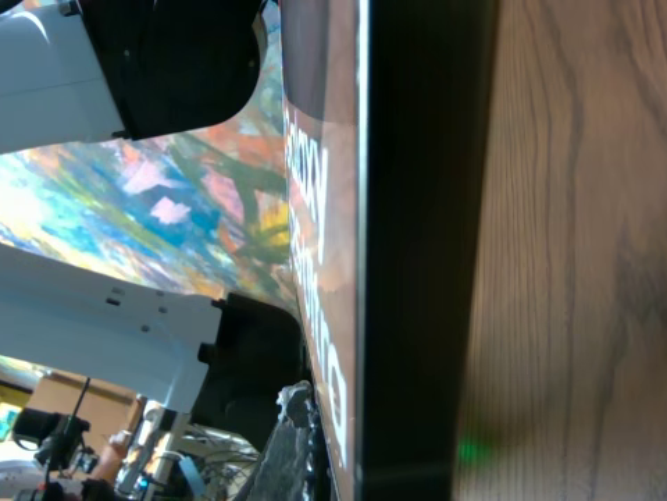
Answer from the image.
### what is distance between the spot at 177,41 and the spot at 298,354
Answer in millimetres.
212 millimetres.

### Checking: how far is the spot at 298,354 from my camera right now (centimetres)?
31 centimetres.

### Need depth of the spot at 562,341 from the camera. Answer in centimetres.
26 centimetres.

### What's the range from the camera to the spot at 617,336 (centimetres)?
23 centimetres.

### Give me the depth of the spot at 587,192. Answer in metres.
0.29 metres.

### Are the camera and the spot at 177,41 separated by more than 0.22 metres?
No.

